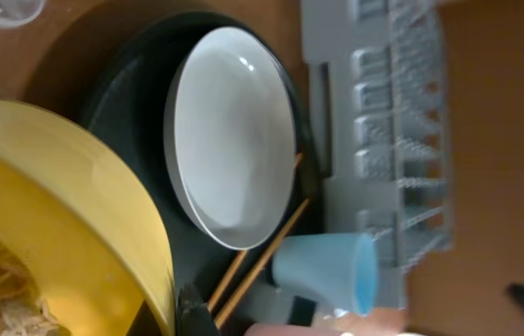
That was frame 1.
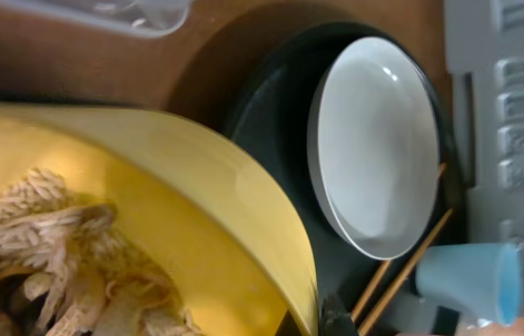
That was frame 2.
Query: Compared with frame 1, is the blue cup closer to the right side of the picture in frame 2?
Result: Yes.
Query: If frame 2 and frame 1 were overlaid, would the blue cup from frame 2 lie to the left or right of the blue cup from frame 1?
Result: Right.
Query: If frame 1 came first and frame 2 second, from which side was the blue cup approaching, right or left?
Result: Left.
